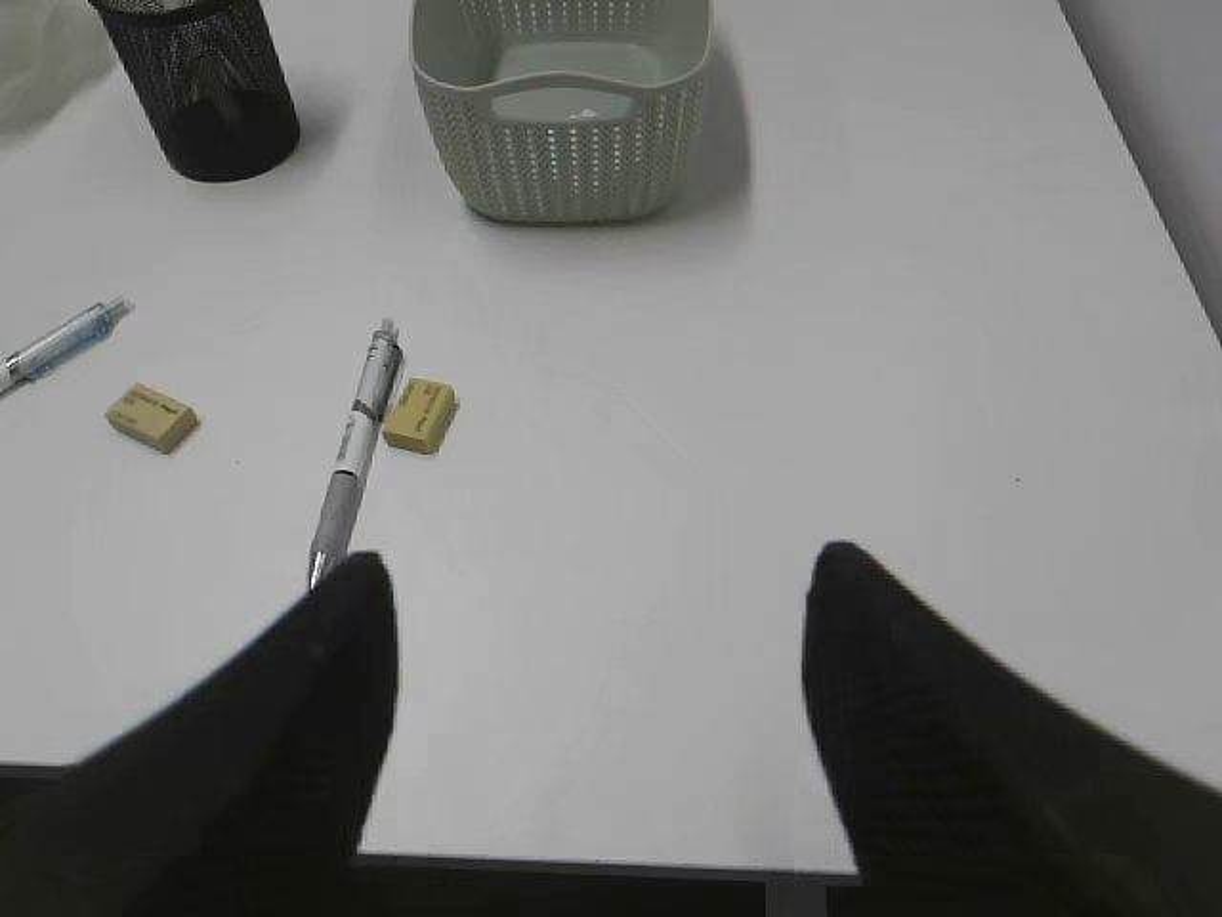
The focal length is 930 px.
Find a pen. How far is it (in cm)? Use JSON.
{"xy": [384, 362], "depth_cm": 43.1}
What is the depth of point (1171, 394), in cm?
42.2
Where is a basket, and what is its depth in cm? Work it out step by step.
Location: (545, 123)
Endpoints: (426, 111), (701, 111)
Size in the image = 701 - 426 = 275 px
True size ~ 13.1 cm
Distance from the camera = focal length * true size / size in the image = 930 * 13.1 / 275 = 44.3 cm
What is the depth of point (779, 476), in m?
0.398
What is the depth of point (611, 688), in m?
0.342
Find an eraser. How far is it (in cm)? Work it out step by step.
Location: (146, 415)
Endpoints: (119, 401), (185, 434)
Size in the image = sqrt((185 - 119)**2 + (434 - 401)**2) = 74 px
True size ~ 3.3 cm
Distance from the camera = focal length * true size / size in the image = 930 * 3.3 / 74 = 41.5 cm
